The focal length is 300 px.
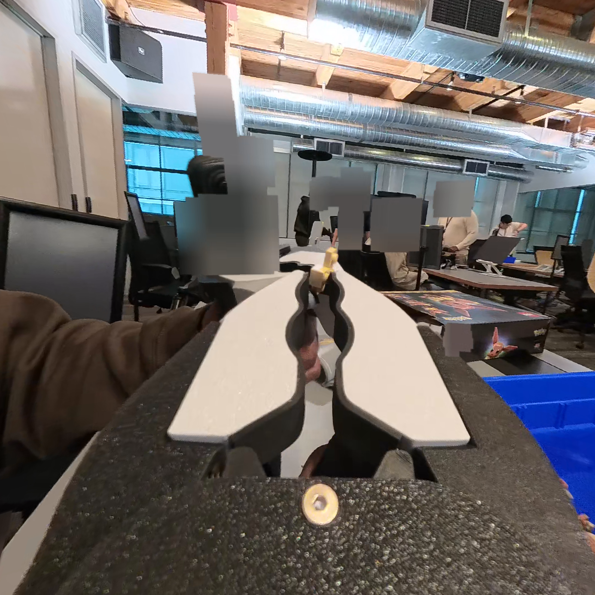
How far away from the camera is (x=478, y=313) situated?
568 mm

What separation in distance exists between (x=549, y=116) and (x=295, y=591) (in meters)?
6.829

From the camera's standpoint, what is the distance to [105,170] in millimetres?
3663

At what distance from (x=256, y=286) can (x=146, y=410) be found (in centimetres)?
10.2

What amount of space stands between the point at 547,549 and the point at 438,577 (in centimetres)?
2.1

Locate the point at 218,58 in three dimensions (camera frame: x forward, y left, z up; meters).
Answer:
(2.771, 0.697, 2.166)

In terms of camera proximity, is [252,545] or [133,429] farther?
[133,429]

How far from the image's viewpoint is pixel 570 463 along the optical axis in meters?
0.269

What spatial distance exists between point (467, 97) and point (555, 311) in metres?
3.492

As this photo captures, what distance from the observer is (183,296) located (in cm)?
132.4

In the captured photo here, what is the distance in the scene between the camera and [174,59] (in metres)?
3.895

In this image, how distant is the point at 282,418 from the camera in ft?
0.230

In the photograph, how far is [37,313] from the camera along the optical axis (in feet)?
1.109

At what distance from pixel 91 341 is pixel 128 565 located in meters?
0.335

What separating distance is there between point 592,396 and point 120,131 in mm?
4869

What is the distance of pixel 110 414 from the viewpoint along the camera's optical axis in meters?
0.317

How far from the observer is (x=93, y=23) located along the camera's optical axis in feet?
10.236

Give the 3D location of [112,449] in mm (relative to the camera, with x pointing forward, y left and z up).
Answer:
(64, 37, -30)

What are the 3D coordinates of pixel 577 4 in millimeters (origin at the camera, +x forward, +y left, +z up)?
(2776, -2828, 2953)
